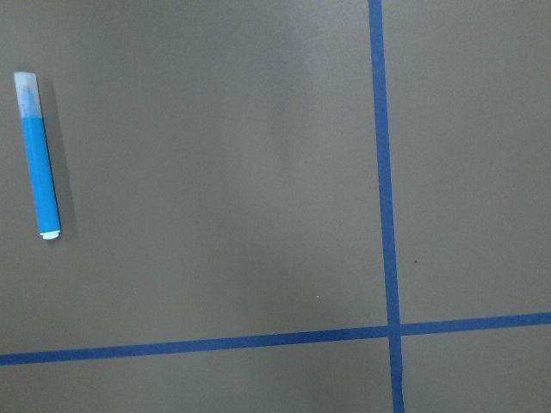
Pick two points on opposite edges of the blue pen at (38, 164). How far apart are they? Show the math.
True size ≈ 13.3 cm
Opposite edges: (24, 73), (51, 238)
Size in pixels = √((51 - 24)² + (238 - 73)²) = 167 px
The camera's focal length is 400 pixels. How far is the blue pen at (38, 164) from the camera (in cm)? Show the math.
Depth = focal length × true size / size in pixels = 400 × 13.3 / 167 = 31.9 cm
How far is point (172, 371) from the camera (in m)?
0.342
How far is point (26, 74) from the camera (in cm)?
31.3
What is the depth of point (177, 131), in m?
0.323
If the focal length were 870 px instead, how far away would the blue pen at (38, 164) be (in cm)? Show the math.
Depth = focal length × true size / size in pixels = 870 × 13.3 / 167 = 69.3 cm
